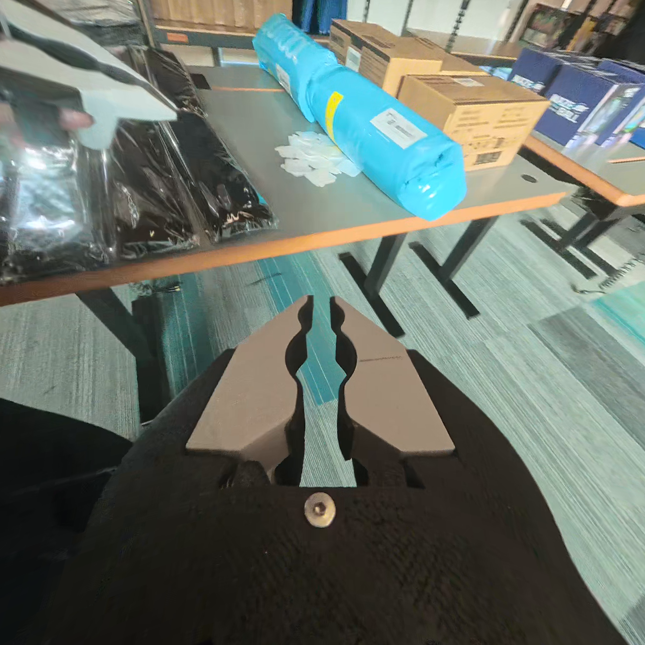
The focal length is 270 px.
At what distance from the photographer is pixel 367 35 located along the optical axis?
23.33 inches

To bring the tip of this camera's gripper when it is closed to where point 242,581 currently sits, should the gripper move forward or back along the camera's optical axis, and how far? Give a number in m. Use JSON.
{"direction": "back", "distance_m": 0.111}

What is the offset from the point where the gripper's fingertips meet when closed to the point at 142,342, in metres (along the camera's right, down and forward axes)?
(-0.658, 0.087, 0.839)

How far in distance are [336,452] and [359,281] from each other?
0.87 meters

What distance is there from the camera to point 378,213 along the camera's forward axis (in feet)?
1.55

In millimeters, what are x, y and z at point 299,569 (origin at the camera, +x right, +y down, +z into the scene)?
(-4, 39, 43)

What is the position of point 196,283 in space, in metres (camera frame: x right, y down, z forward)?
(-0.620, -0.193, 1.327)

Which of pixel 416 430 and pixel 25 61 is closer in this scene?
pixel 416 430

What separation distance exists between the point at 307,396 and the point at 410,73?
0.99 m

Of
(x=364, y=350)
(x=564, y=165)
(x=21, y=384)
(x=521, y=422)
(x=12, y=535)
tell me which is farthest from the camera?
(x=521, y=422)

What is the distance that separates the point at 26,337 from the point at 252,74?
50.05 inches

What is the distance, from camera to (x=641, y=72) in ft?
2.72

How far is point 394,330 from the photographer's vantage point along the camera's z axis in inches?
52.01

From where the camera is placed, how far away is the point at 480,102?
1.598ft

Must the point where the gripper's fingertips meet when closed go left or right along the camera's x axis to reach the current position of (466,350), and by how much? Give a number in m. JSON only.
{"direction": "right", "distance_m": 0.698}

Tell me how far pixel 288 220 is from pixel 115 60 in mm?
252

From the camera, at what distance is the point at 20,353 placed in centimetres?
103.0

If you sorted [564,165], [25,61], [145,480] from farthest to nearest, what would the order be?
[564,165]
[25,61]
[145,480]

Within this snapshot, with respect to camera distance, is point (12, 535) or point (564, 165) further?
point (564, 165)

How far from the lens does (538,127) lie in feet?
3.09

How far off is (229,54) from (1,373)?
8.077ft

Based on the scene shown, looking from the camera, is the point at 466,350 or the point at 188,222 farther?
the point at 466,350

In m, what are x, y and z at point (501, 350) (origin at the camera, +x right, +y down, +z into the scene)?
(0.885, 0.137, 1.336)

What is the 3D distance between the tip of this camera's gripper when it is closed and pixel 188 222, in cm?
30.8

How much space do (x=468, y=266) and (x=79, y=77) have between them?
1833mm

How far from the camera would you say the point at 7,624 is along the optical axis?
0.19m

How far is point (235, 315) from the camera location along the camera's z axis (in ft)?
4.10
